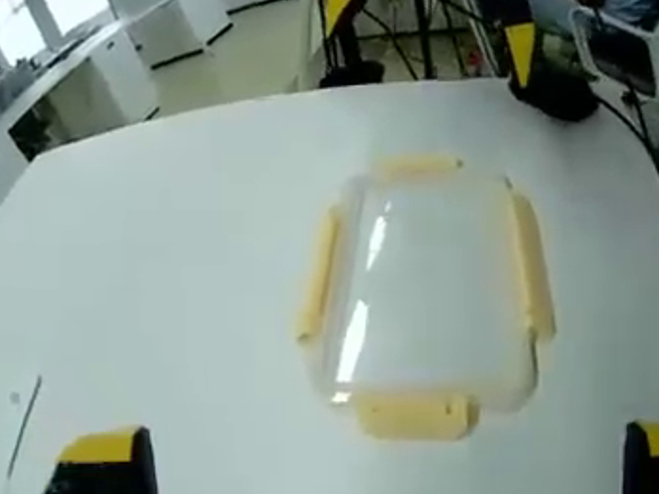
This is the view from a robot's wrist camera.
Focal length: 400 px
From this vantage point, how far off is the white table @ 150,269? The image puts the white table @ 150,269 at a depth of 36.8cm.
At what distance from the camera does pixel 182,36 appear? Pixel 182,36 lies at roughly 334.4cm from the camera.
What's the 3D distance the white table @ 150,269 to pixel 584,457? The straight-line distance between the white table @ 150,269 and pixel 584,457 is 38.6cm.
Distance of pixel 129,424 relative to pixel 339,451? A straight line from pixel 339,451 to pixel 129,424 would be 17.3cm long.
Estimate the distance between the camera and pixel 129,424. From the viewpoint of this photo, pixel 129,424 is 26.3cm away.
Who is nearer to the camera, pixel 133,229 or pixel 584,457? Comparing pixel 133,229 and pixel 584,457, the smaller distance from the camera belongs to pixel 584,457.
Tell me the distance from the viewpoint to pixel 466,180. The depth of pixel 466,180 is 31.9cm.
